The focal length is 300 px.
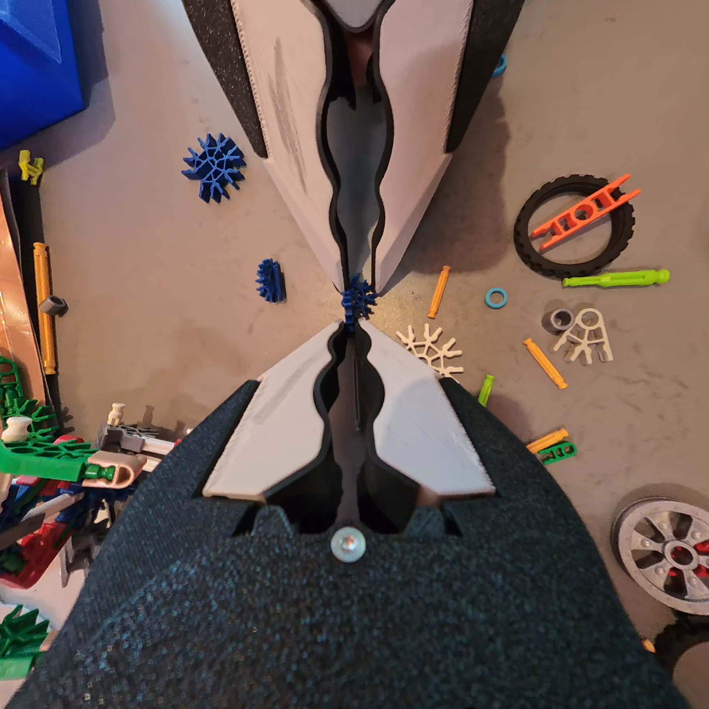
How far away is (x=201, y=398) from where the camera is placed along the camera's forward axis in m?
0.170

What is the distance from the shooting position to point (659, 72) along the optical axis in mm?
131

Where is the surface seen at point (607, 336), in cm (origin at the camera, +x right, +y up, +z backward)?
(10.6, 0.7, -12.5)

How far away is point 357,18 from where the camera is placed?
10.1cm

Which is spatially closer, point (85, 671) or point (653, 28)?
point (85, 671)

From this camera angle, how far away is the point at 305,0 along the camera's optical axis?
81 millimetres

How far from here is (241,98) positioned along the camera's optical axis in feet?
0.312

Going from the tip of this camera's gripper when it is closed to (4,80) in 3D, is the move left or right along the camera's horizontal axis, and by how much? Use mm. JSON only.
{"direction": "left", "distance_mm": 198}

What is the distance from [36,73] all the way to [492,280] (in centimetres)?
27.7

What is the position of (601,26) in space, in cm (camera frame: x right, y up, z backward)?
(11.4, 15.1, -13.7)

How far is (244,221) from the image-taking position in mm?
170

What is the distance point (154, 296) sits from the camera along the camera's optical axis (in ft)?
0.589

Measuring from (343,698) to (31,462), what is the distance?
0.386 ft

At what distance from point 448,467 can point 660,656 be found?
0.143m

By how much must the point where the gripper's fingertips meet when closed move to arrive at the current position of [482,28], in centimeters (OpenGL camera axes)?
(3.5, 7.4, 7.0)

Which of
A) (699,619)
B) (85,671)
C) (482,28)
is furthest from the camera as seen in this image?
(699,619)

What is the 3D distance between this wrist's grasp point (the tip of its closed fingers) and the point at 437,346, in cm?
4.2

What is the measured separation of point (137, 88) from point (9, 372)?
0.193 m

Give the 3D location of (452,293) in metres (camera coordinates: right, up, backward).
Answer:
(0.048, 0.030, -0.145)

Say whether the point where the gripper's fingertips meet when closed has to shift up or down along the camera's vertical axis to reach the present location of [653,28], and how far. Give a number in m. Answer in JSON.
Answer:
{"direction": "up", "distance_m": 0.129}

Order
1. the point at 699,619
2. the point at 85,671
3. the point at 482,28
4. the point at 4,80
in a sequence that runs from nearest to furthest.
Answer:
the point at 85,671, the point at 482,28, the point at 699,619, the point at 4,80

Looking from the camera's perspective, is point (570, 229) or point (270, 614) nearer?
point (270, 614)

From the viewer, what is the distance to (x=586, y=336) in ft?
0.417

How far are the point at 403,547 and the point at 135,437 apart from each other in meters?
0.147

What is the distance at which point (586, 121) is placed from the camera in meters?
0.136

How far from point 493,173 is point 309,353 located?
126 mm

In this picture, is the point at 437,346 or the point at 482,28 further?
the point at 437,346
